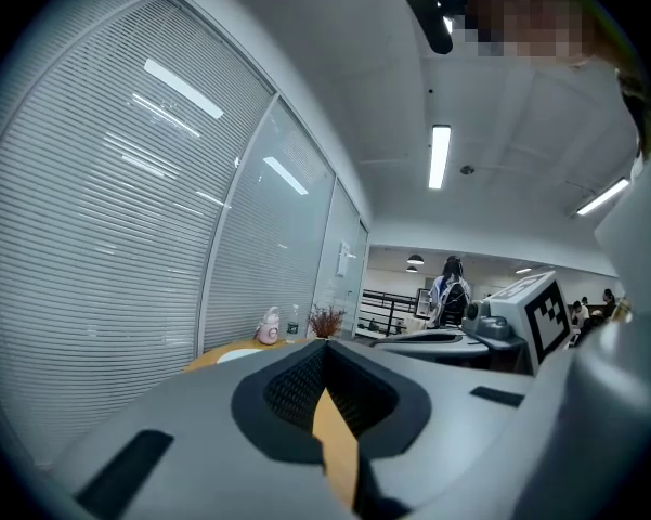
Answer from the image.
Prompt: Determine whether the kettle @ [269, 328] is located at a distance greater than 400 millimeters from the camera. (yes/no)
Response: Yes

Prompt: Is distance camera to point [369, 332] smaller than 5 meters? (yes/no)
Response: Yes

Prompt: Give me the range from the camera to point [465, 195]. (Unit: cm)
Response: ~292.6 centimeters

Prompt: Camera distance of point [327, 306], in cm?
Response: ~193.3 centimeters

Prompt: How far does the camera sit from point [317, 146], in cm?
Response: ~135.8 centimeters

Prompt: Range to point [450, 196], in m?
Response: ~3.078 meters

